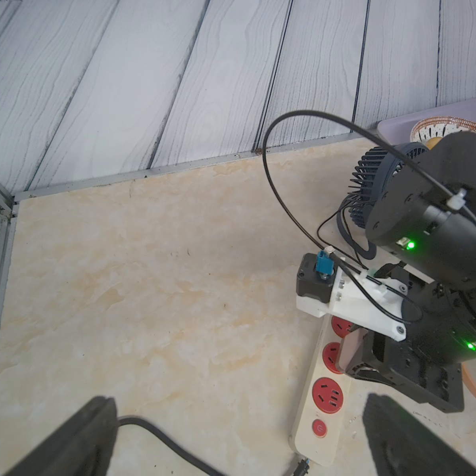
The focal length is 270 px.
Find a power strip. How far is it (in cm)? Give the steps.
Pixel: (314, 435)
Opposite edges: (305, 384), (346, 395)
Apparent size = √((346 − 305)² + (395 − 384)²) = 42 px
True size ≈ 4.9 cm
Distance = focal length × true size ÷ apparent size = 270 × 4.9 ÷ 42 = 31.5 cm
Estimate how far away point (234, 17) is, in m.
0.401
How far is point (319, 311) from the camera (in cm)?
22.6
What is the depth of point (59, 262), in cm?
42.8
